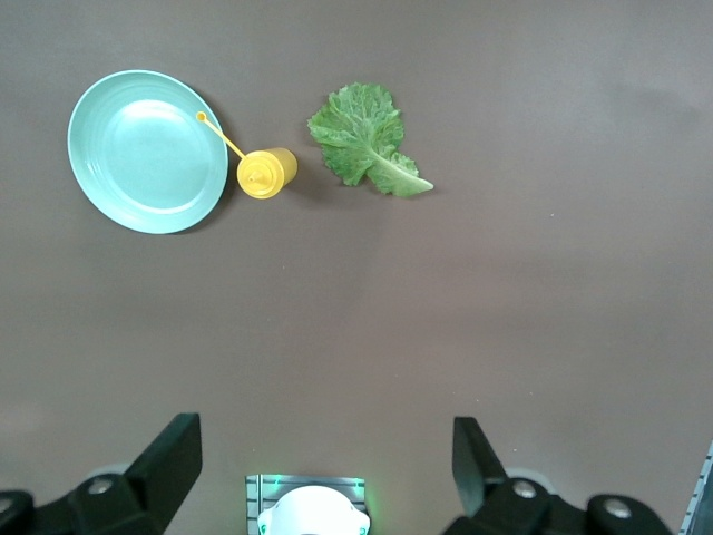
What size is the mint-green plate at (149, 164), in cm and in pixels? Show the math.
Real size ≈ 19.7 cm
Edge pixels: (94, 205), (201, 98)
Size in pixels = √((201 - 94)² + (205 - 98)²) = 151 px
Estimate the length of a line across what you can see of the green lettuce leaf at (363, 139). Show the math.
Real size ≈ 14.1 cm
Edge pixels: (340, 89), (387, 193)
Size in pixels = √((387 - 340)² + (193 - 89)²) = 114 px
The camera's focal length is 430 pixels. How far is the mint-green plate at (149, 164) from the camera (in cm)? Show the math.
Distance = focal length · real size / size in pixels = 430 · 19.7 / 151 = 56.1 cm
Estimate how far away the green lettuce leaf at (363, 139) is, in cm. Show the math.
Distance = focal length · real size / size in pixels = 430 · 14.1 / 114 = 53.2 cm
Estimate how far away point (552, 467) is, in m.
0.715
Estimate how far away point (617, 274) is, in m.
0.622
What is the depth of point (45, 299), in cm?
61.6
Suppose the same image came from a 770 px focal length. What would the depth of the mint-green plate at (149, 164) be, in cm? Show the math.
Distance = focal length · real size / size in pixels = 770 · 19.7 / 151 = 100.5 cm
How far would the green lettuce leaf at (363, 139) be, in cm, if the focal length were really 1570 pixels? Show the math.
Distance = focal length · real size / size in pixels = 1570 · 14.1 / 114 = 194.2 cm
